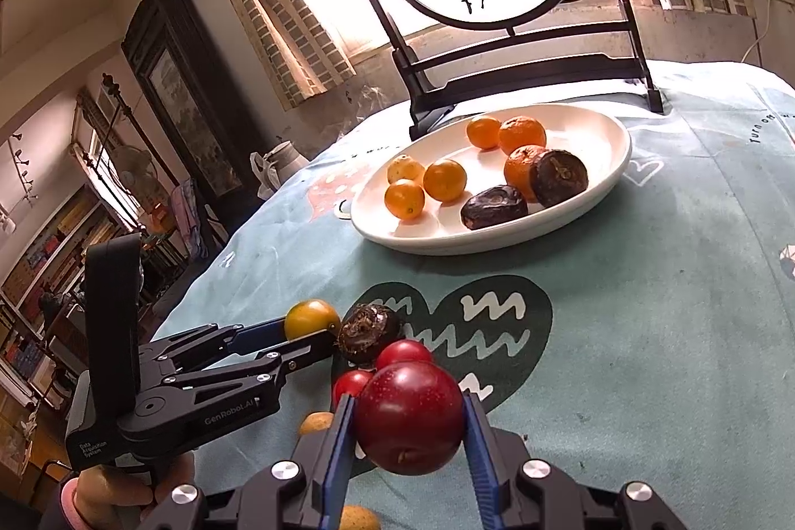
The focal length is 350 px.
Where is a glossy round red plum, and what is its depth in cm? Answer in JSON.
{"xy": [408, 416], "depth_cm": 10.2}
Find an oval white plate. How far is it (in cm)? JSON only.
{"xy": [604, 183], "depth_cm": 18.0}
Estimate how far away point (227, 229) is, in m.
1.826
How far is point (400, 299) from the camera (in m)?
0.242
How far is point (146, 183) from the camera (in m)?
1.762
